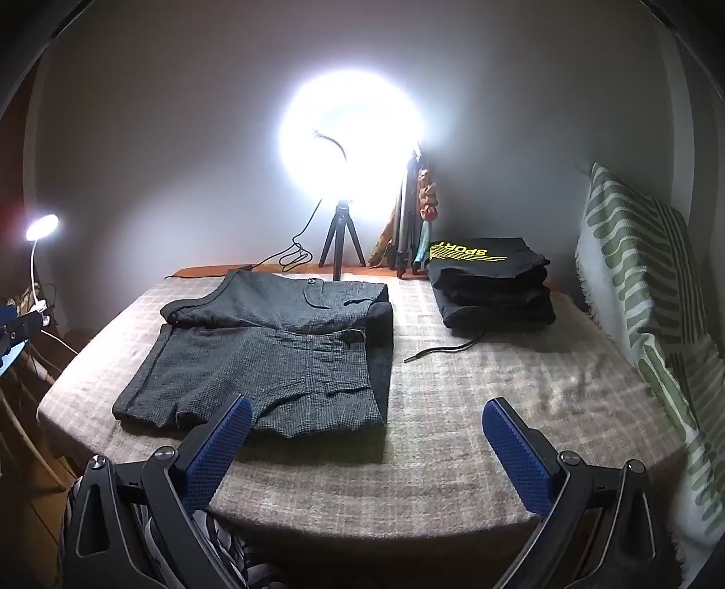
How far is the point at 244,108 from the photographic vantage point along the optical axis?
1.644ft

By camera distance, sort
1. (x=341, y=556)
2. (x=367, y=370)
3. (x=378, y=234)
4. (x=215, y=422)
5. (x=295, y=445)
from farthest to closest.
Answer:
1. (x=378, y=234)
2. (x=367, y=370)
3. (x=295, y=445)
4. (x=341, y=556)
5. (x=215, y=422)

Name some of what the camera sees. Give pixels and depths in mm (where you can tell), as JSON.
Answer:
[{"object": "dark waistband", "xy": [381, 349], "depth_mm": 422}, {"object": "striped cushion", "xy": [648, 290]}]

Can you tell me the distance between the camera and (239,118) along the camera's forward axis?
514mm

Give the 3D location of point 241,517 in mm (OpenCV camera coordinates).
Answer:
(-116, 190, 200)

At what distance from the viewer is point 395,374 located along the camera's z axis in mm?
386

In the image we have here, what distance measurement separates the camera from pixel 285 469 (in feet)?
0.820

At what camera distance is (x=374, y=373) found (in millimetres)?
378

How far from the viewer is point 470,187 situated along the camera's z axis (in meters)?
0.614

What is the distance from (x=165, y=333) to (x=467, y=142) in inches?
29.11

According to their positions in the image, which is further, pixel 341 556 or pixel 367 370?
pixel 367 370

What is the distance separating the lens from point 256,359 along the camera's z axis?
0.358 m

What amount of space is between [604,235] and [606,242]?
20 mm

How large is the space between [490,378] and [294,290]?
1.327ft

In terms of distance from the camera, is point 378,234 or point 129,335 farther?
point 378,234

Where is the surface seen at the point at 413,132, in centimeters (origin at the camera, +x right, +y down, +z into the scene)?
(10.4, -39.3, 52.4)

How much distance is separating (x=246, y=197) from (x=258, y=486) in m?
0.652

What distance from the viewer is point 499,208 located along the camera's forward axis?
2.115 feet
